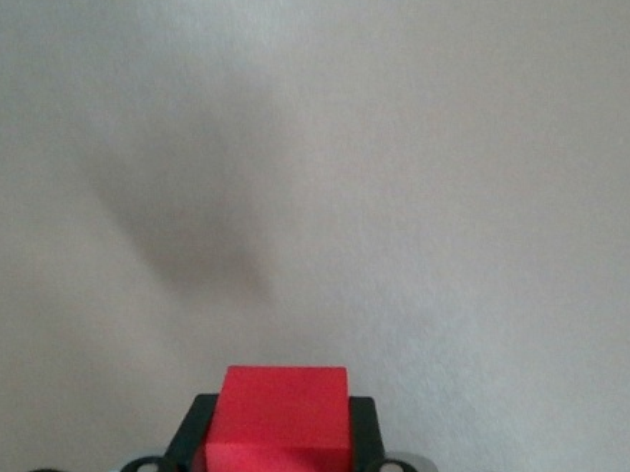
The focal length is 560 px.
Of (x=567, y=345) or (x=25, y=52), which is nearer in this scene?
(x=25, y=52)

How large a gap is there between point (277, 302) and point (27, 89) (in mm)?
118

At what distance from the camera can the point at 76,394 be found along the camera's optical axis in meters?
0.22

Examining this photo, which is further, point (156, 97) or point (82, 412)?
point (82, 412)

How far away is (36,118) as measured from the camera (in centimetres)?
19.7

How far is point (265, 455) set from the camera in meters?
0.13

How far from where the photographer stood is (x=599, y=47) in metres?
0.20

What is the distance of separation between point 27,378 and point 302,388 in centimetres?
12.5

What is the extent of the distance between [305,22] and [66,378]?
0.530 feet

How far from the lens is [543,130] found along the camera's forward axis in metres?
0.21

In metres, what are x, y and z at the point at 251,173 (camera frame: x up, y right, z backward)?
(0.023, -0.023, -0.204)

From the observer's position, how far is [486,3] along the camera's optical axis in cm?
19.6

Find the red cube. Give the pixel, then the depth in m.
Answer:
[275, 456], 0.131 m

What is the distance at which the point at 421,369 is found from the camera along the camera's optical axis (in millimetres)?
223

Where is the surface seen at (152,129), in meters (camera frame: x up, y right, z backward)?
(0.038, -0.058, -0.199)

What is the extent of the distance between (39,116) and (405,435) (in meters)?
0.19

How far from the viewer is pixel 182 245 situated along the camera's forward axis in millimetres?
207

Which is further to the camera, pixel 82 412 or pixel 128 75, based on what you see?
pixel 82 412
